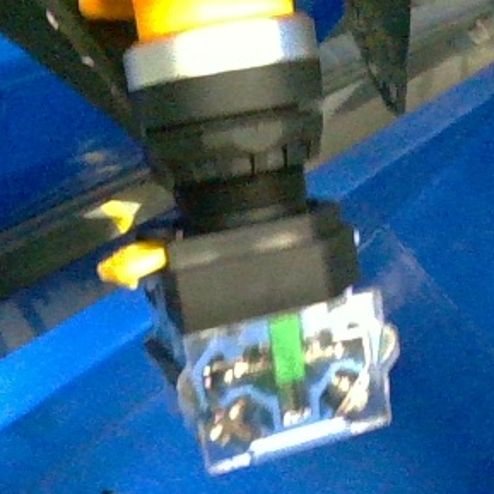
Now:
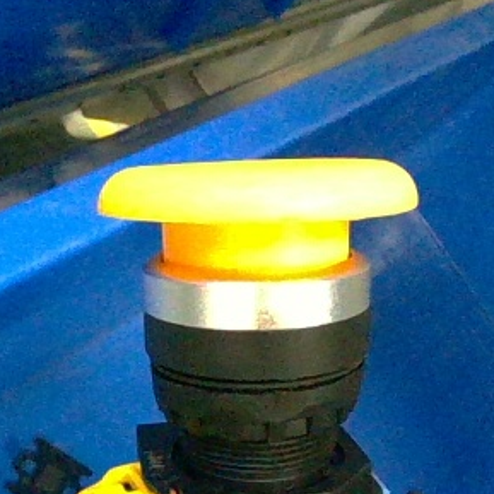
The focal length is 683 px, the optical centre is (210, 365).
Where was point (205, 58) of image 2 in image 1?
hidden
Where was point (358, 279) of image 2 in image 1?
moved
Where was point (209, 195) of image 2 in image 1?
moved
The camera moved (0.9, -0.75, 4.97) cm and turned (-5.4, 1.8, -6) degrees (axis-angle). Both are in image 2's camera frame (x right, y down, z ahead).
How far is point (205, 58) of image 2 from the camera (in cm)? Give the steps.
In image 1: hidden, so can't triangulate
Depth: about 44.7 cm
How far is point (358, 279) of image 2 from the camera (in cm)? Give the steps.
In image 1: it moved, so can't triangulate
Depth: about 8.2 cm
